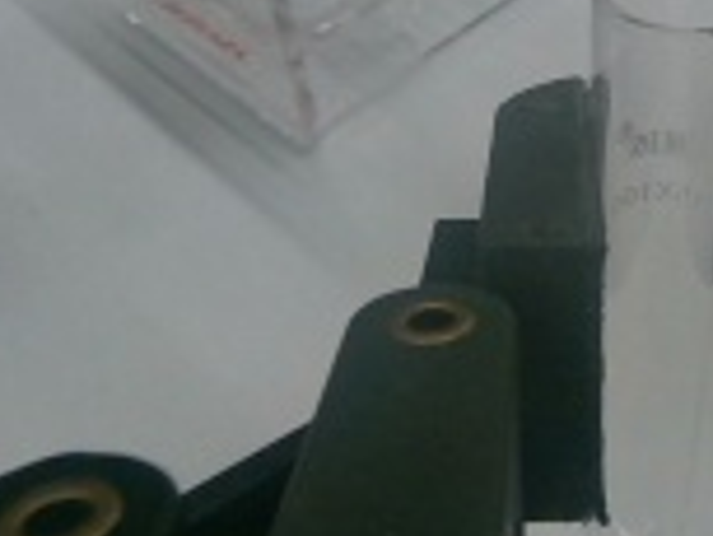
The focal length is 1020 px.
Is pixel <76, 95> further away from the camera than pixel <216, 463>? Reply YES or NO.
YES.

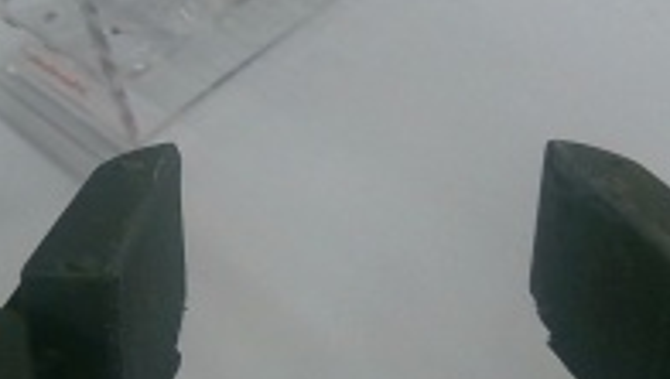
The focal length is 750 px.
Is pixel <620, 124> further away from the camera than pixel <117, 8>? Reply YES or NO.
YES.

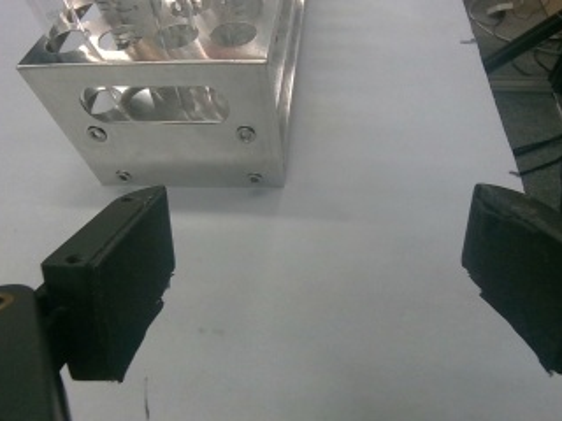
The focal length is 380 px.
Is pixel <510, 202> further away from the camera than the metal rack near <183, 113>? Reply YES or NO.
NO.

